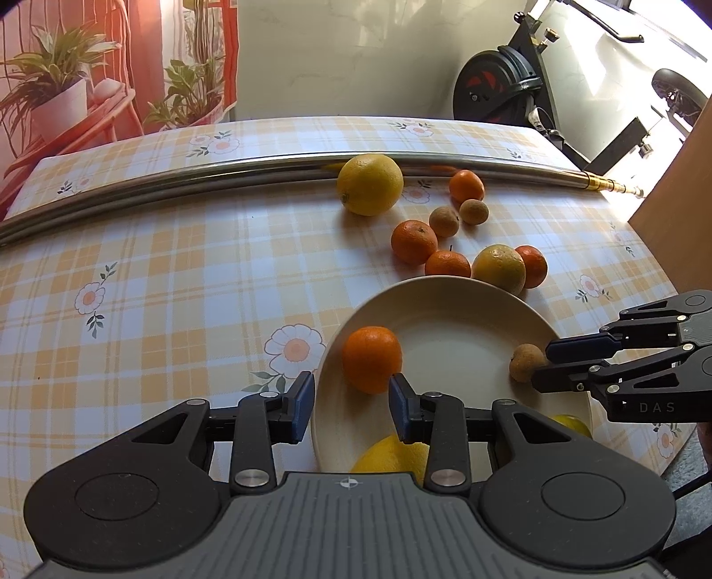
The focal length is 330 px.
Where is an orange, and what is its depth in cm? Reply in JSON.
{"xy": [372, 356], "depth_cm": 18.0}
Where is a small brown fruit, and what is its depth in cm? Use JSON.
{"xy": [443, 220], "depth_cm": 28.3}
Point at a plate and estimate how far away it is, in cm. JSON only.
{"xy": [458, 330], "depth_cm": 23.7}
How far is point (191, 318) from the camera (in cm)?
21.7
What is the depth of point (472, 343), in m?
0.234
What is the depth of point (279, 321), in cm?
22.8
